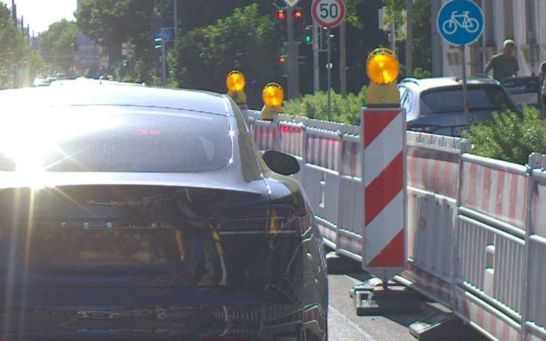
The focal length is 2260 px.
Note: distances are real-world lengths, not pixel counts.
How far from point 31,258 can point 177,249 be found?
0.59 metres

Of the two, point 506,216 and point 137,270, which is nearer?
point 137,270

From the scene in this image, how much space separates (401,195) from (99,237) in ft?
19.9

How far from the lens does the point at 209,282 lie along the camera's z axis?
9.13 m

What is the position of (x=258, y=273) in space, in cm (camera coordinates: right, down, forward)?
(-6, 41, 902)

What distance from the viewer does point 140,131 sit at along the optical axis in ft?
32.0

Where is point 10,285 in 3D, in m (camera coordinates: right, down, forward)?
(-1.04, 0.45, 8.96)

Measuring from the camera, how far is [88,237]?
8981mm

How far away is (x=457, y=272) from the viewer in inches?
531

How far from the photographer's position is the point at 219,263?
8998mm

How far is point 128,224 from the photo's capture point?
8.93m

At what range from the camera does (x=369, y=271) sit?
14633mm

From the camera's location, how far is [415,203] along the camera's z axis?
575 inches

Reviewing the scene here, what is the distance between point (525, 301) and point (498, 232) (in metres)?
0.89

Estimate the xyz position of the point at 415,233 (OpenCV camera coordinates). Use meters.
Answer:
(0.91, 0.40, 14.61)

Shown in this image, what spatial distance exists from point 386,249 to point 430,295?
18.1 inches

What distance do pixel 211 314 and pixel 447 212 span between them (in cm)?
546

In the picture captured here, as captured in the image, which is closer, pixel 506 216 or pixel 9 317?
pixel 9 317

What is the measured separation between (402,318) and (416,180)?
0.93 meters

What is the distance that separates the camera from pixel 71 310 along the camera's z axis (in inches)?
351
